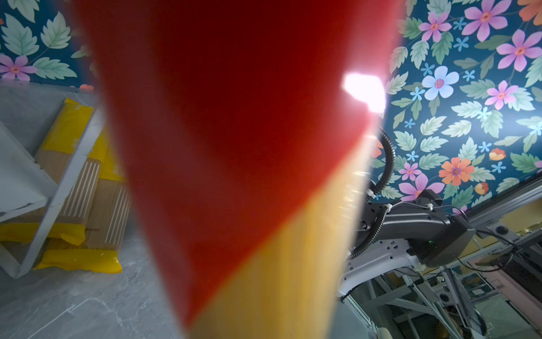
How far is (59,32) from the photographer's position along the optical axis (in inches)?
15.01

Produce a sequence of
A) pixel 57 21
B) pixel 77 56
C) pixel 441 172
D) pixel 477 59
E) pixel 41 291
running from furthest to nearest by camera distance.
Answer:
pixel 441 172
pixel 477 59
pixel 77 56
pixel 57 21
pixel 41 291

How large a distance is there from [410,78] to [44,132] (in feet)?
3.033

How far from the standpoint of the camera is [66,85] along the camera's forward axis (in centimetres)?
45.8

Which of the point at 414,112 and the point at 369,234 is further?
the point at 414,112

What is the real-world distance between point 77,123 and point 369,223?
1.855ft

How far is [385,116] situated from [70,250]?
2.710 ft

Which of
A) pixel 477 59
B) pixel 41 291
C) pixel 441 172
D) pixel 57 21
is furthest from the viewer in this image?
pixel 441 172

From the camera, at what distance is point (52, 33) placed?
0.374 metres

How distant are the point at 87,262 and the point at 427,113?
0.890 meters

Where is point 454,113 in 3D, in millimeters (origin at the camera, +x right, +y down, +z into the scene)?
(594, -165, 578)

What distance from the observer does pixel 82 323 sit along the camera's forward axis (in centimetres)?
24.6

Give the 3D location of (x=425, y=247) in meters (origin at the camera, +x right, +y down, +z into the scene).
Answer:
(0.322, 0.137, 0.366)

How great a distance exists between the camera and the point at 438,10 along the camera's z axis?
1.751 feet

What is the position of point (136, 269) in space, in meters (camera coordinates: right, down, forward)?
(-0.213, 0.157, 0.326)

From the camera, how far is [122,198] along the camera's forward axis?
35.5 cm

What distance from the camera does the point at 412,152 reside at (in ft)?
2.084

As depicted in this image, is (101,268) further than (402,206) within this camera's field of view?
No

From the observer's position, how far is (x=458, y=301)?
1.863 ft

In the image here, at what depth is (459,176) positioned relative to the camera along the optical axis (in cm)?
61.2

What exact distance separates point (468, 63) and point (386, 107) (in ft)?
0.715

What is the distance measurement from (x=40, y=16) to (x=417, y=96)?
0.934 metres
